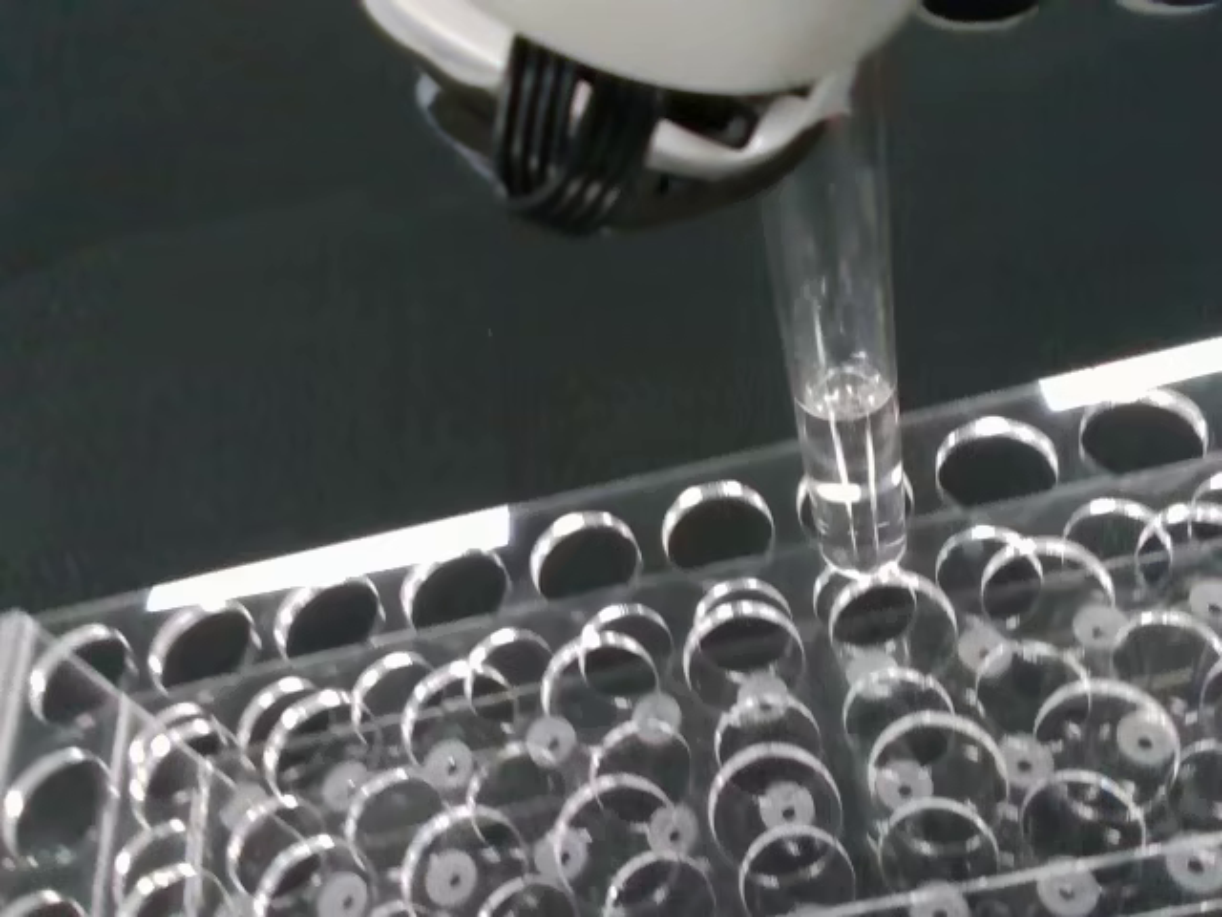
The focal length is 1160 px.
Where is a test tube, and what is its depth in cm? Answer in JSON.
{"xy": [825, 214], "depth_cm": 17.8}
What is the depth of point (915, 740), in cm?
24.5
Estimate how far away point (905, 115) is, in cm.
36.2
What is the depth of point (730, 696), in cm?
25.9
